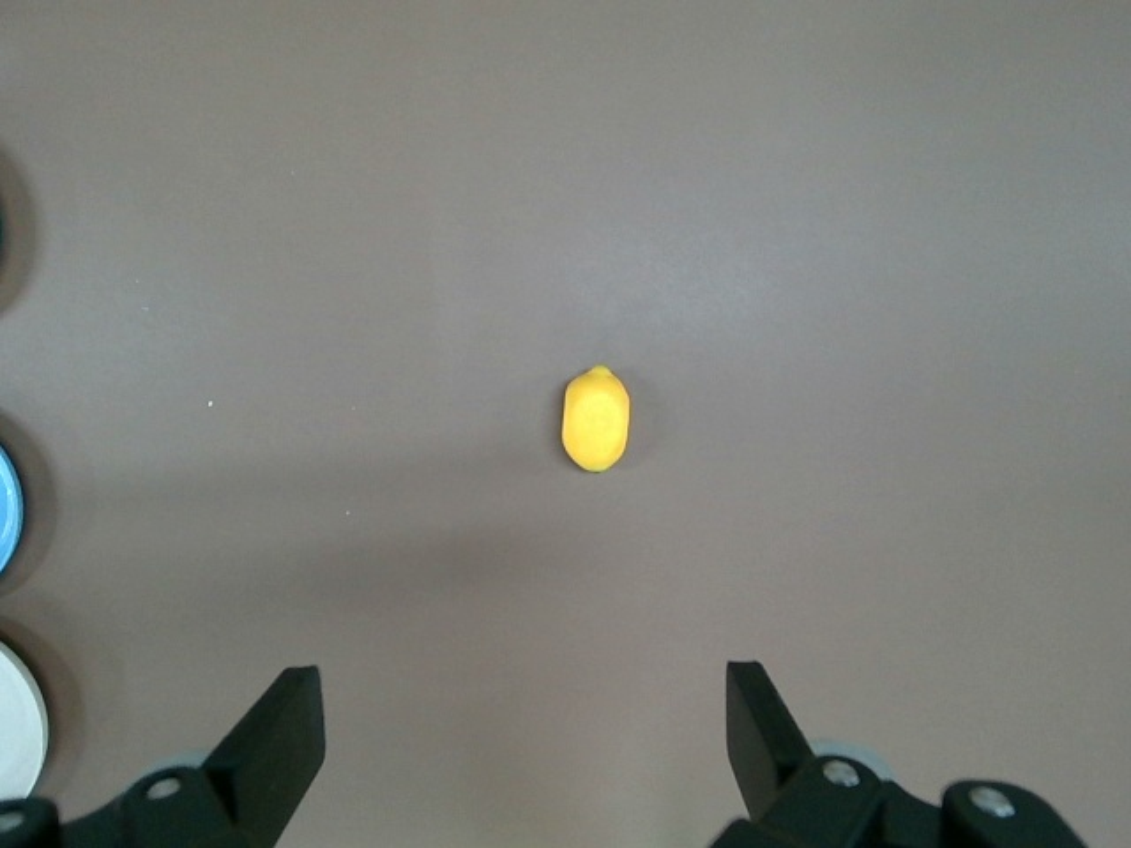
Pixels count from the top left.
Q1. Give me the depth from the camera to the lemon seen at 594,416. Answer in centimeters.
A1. 56.9 centimeters

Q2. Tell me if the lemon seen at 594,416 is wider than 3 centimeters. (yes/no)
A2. yes

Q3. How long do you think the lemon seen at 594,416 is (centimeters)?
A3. 8.7 centimeters

